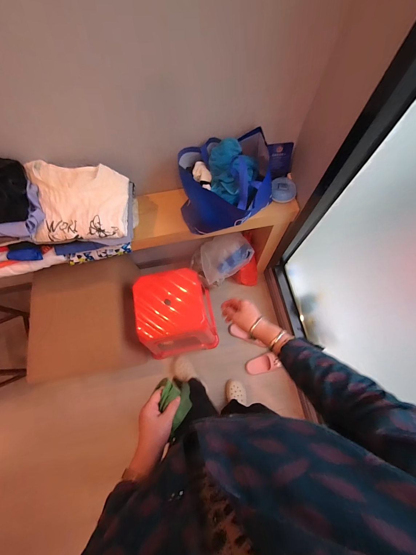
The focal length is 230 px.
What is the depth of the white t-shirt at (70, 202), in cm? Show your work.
Edges: (29, 180), (129, 180)
Actual span ~ 28.9 cm
Apparent span = 129 - 29 = 100 px
Distance from the camera = focal length * actual span / apparent span = 230 * 28.9 / 100 = 66.5 cm
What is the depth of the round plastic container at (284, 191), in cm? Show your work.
Edges: (284, 176), (284, 203)
Actual span ~ 9.6 cm
Apparent span = 203 - 176 = 27 px
Distance from the camera = focal length * actual span / apparent span = 230 * 9.6 / 27 = 81.8 cm
